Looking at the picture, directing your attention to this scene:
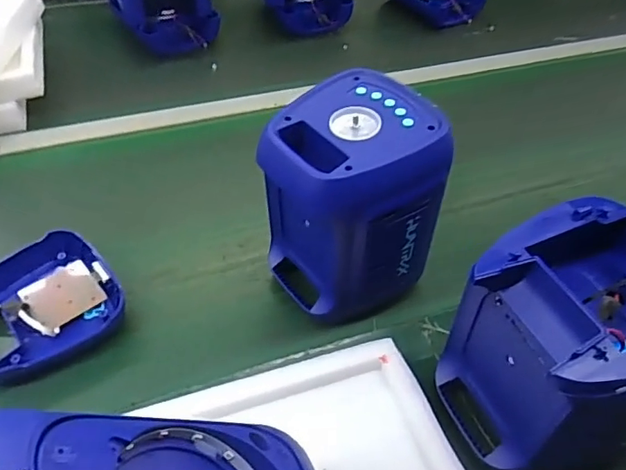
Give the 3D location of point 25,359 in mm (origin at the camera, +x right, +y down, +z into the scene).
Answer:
(-317, 137, 564)

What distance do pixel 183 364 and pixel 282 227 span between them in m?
0.205

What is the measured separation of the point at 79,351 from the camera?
0.592 m

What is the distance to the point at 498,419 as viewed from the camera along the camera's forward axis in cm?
49.6

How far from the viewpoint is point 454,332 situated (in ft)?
1.704

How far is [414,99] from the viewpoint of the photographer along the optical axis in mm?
539

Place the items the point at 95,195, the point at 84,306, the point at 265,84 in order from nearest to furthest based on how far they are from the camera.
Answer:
the point at 84,306, the point at 95,195, the point at 265,84

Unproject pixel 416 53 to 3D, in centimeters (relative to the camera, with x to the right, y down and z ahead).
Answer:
(24.9, -43.5, 122.6)

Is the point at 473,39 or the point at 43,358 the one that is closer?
the point at 43,358

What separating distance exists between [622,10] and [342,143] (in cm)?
131.1

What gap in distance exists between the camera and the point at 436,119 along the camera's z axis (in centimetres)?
51.2

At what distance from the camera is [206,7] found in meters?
1.091

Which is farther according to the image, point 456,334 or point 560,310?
point 456,334

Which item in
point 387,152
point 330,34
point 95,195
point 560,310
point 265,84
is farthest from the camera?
point 330,34

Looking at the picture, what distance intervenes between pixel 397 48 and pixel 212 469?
111.3 cm

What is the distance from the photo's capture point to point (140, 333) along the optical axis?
62.7cm

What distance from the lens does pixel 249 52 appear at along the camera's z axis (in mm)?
1147

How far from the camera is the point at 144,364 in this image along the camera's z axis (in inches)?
24.10

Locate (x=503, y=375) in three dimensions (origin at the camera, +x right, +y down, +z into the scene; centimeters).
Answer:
(17.5, 12.8, 46.7)

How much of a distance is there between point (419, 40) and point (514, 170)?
55.8 centimetres

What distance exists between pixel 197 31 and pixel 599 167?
834 millimetres

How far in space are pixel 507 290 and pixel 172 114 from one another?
70.3 centimetres

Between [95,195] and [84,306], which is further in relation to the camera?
[95,195]
